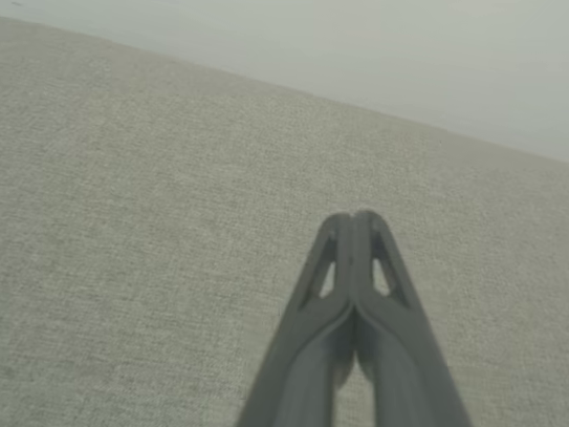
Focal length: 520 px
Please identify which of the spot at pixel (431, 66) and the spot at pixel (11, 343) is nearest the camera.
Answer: The spot at pixel (11, 343) is closer to the camera.
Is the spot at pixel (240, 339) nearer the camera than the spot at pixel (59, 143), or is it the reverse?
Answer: The spot at pixel (240, 339) is in front.
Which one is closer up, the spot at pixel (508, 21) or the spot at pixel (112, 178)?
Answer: The spot at pixel (112, 178) is in front.
